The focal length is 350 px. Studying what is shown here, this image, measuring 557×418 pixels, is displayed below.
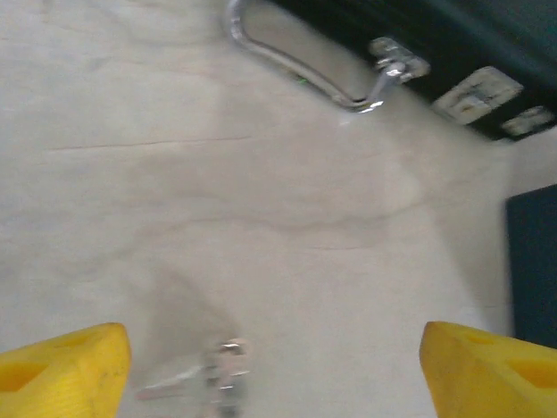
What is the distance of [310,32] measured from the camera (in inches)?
8.81

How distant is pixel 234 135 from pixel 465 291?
0.544 feet

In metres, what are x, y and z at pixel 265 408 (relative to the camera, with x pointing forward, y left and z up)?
(0.168, 0.006, -0.096)

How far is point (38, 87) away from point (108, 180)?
6.0 cm

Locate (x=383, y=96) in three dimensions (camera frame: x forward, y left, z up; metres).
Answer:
(0.229, -0.068, 0.073)

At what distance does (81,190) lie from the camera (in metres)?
0.168

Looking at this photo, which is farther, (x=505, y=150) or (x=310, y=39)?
(x=505, y=150)

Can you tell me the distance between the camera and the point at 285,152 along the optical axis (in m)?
0.201

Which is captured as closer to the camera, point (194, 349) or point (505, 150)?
point (194, 349)

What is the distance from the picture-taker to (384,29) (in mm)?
191

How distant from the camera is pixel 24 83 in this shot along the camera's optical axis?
17.2cm

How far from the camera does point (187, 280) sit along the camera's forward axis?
171 mm

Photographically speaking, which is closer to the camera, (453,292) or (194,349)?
(194,349)

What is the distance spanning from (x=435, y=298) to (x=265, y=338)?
0.339ft

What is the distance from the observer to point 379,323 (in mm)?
193

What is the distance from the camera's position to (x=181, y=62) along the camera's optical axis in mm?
197

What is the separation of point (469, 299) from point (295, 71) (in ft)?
0.565
